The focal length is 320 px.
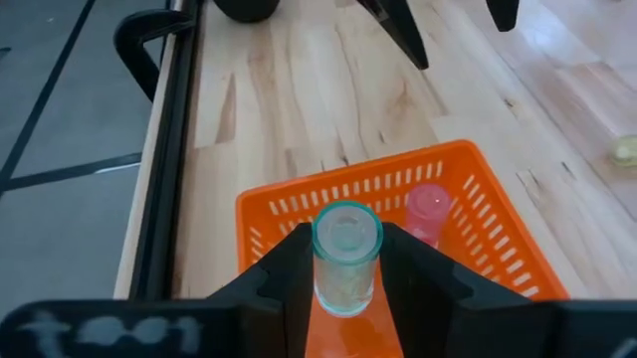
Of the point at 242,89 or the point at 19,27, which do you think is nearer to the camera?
the point at 242,89

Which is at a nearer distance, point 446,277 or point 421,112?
point 446,277

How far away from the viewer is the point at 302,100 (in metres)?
0.323

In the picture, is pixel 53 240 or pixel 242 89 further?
pixel 53 240

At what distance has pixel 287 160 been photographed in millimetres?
283

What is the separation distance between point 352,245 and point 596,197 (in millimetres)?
227

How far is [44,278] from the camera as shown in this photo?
115.7 centimetres

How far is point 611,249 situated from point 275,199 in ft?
0.719

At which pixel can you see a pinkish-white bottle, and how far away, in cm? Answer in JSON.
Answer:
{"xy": [428, 207], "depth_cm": 17.2}

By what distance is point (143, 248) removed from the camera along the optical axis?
0.233 meters

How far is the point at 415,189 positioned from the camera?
178mm

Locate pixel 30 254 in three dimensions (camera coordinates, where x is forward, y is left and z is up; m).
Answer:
(1.229, 1.119, -0.276)

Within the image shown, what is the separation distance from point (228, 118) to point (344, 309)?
25.3 cm

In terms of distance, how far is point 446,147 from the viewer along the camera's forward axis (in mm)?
198

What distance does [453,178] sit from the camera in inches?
8.41

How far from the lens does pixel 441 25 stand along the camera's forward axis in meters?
0.360

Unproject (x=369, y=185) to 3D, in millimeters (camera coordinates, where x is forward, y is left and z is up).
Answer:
(209, -32, -2)

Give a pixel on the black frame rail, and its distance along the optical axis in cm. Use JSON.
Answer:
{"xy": [163, 149], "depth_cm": 28.8}

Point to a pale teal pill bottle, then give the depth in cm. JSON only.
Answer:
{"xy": [346, 250], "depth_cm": 9.5}

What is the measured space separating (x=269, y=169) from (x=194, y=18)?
0.853 ft
